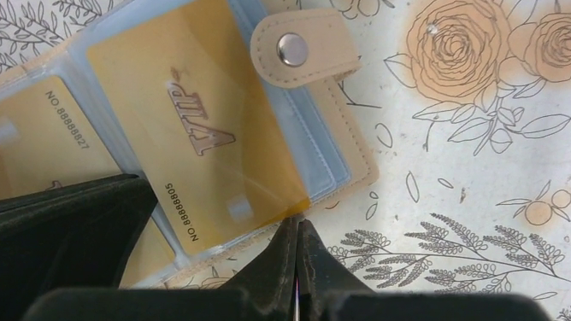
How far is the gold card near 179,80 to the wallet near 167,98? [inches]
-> 0.3 inches
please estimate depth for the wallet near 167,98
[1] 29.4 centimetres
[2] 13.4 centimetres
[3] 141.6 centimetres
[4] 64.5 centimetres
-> 2
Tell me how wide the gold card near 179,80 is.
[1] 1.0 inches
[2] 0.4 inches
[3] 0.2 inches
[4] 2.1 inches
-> 4
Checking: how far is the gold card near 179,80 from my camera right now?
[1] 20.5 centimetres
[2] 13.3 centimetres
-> 2
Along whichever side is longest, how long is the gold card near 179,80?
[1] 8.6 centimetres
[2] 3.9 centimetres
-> 1
